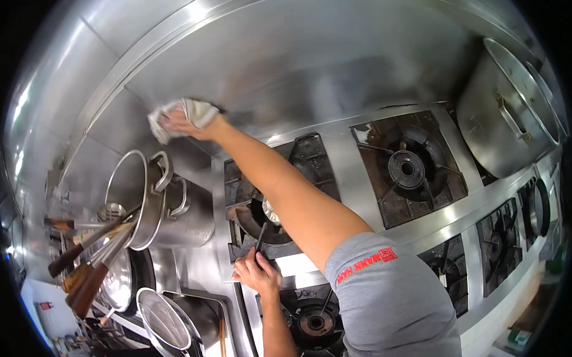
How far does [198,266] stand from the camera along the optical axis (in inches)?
21.67

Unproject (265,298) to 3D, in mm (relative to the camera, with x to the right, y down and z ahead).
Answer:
(-51, 285, 380)

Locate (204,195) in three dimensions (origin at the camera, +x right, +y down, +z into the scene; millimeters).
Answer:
(-262, 55, 563)

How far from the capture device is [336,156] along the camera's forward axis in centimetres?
49.0

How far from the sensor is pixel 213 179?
1.875 ft

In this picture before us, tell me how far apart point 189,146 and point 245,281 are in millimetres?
488

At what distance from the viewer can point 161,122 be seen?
14.80 inches

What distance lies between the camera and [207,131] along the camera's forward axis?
407mm

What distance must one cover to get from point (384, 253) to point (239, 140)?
12.44 inches

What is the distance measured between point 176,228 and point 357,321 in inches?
18.03

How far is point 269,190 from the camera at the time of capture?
0.295 metres

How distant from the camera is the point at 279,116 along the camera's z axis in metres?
0.555

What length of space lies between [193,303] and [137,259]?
0.910 ft

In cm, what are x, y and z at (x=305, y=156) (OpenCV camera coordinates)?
(5.3, -6.0, 50.9)

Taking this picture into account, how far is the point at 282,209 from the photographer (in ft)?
0.889

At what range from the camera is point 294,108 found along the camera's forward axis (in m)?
0.551

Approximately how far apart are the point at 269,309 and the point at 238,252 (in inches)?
6.46

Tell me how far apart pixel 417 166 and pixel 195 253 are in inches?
31.32
